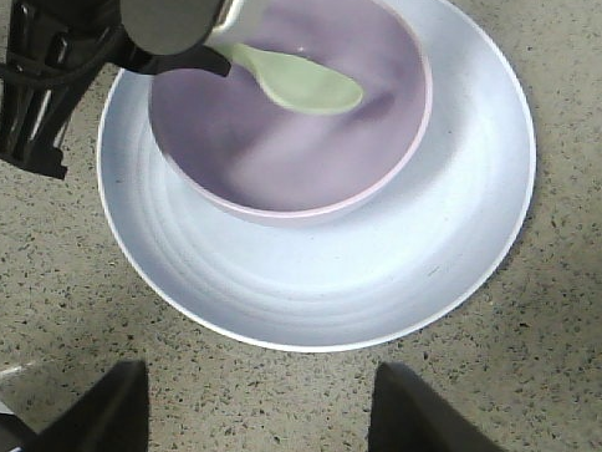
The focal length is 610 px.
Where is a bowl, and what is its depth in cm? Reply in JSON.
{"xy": [276, 166], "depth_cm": 33.6}
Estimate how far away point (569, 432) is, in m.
0.292
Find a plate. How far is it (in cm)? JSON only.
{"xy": [353, 282], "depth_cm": 31.4}
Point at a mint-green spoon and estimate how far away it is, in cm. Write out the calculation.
Position in the image: (295, 82)
Endpoints: (277, 104), (293, 55)
Size in pixels = √((293 − 277)² + (104 − 55)²) = 52 px
Actual size ≈ 2.5 cm
Distance = focal length × actual size ÷ size in pixels = 610 × 2.5 ÷ 52 = 29.3 cm
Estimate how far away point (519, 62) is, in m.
0.367
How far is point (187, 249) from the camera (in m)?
0.321
